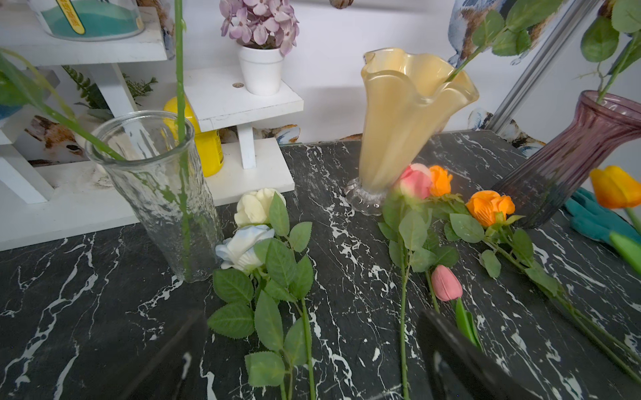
(1) Lateral shift needed to align the end effector with the pink tulip seen at (448, 289) in centimetres?
Solution: That's 18.4 centimeters to the right.
(2) Lateral shift needed to align the end effector with the white-blue rose seen at (234, 250) in centimetres?
Solution: That's 10.0 centimeters to the left.
(3) How far ahead of the fingertips, in the direction they point, is the pink tulip seen at (448, 289) in centimetres?
Solution: 15.5 centimeters ahead.
